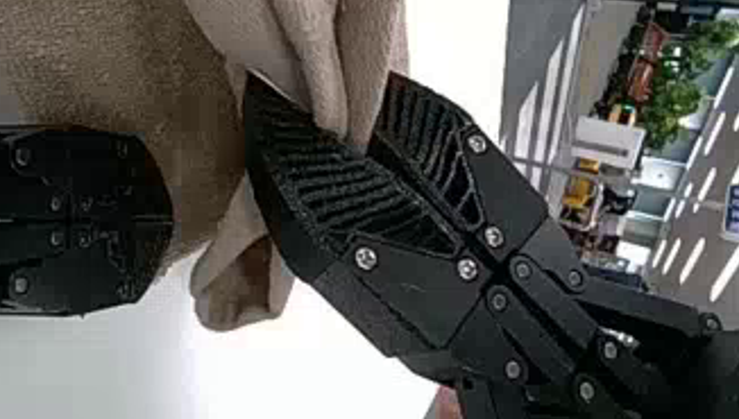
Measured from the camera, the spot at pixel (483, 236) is 5.0 inches away.
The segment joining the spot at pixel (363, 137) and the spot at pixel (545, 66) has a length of 204.3 inches.
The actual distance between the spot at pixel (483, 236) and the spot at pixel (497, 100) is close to 22.3 inches.
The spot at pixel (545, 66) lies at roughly 190.9 inches from the camera.
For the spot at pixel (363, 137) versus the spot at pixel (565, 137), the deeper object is the spot at pixel (565, 137).
